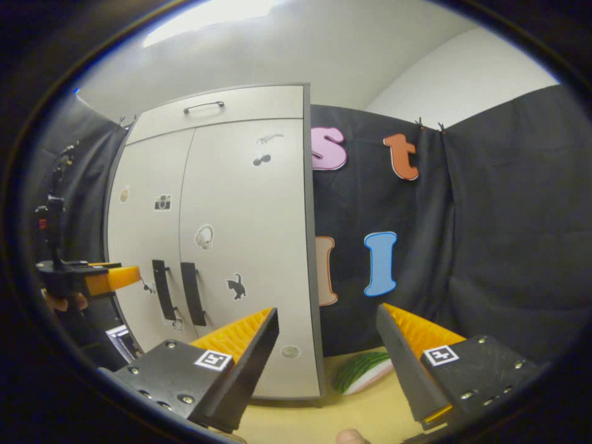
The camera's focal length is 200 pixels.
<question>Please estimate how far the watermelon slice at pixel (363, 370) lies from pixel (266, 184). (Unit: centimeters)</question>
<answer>81.3 cm or so.</answer>
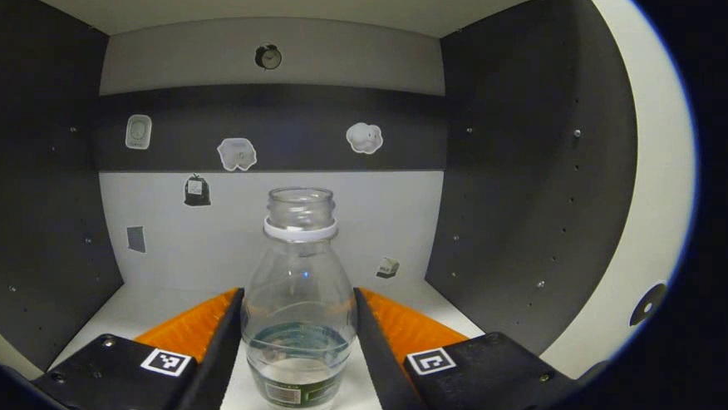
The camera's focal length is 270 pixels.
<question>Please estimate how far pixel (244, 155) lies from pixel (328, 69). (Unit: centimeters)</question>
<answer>15.5 cm or so.</answer>
